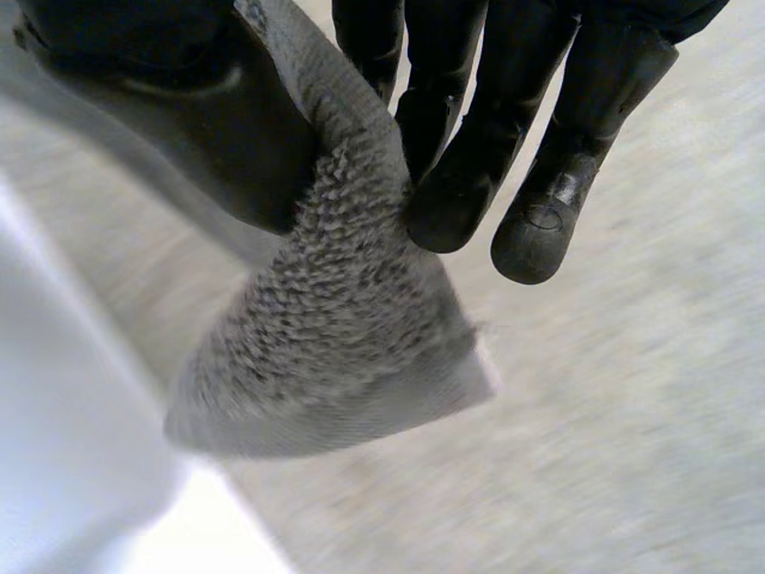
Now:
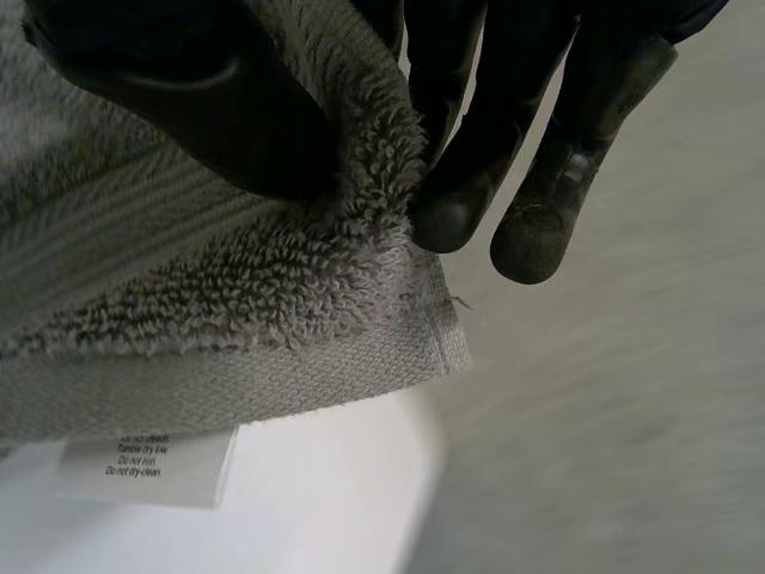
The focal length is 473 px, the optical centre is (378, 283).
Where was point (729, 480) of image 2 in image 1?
out of view
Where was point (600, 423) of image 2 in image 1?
out of view
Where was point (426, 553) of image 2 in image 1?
out of view
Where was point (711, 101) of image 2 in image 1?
[555, 279]
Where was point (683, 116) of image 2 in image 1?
[538, 295]
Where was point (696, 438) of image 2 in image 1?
out of view
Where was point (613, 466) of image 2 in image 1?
out of view
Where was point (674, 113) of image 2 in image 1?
[530, 293]
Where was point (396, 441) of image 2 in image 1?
out of view
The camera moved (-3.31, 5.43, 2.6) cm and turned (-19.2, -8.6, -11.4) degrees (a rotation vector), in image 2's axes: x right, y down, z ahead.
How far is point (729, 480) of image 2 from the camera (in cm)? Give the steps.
Match in image 1: out of view, so can't triangulate
Estimated depth ≈ 56.8 cm
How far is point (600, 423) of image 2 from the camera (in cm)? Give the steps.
Match in image 1: out of view, so can't triangulate
Estimated depth ≈ 60.0 cm
